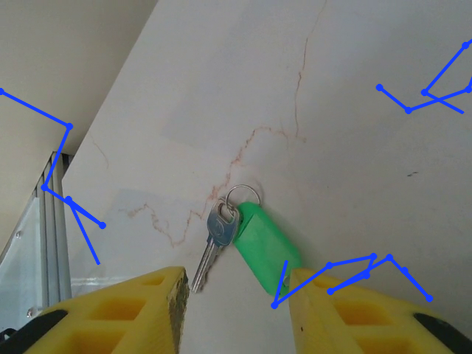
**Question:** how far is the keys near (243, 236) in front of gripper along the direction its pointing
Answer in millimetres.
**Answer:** 37 mm

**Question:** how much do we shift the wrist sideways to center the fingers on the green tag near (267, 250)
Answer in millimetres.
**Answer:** right 12 mm

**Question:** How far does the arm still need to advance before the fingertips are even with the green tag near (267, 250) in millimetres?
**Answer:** 26 mm

